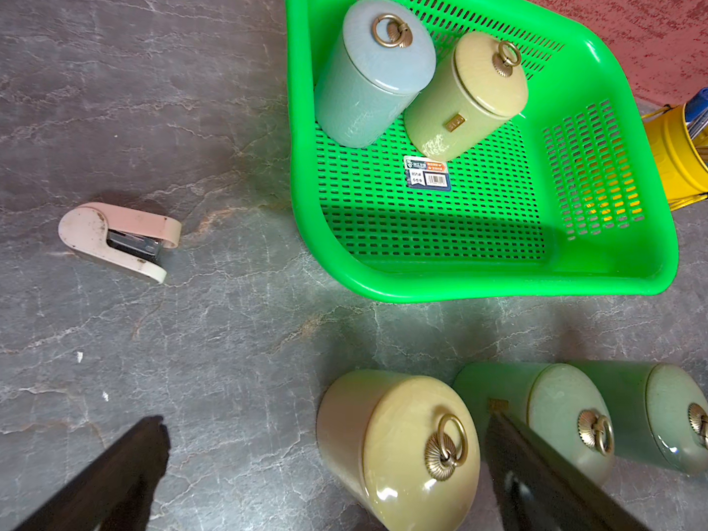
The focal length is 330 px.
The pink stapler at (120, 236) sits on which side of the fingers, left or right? It's left for the pink stapler at (120, 236).
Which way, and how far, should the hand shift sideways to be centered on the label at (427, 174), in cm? Just about 10.7 centimetres to the right.
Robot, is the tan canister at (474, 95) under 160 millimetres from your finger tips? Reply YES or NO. NO
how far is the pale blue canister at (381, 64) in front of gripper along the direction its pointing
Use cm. Still 20.9 centimetres.
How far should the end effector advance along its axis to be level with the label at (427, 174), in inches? Still 11.1 inches.
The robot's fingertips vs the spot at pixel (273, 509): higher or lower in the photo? The robot's fingertips are higher in the photo.
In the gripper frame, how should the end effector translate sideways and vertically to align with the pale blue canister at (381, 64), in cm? Shift 4.0 centimetres to the right and 8.6 centimetres up.
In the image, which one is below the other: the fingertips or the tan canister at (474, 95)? The fingertips appear below the tan canister at (474, 95) in the image.
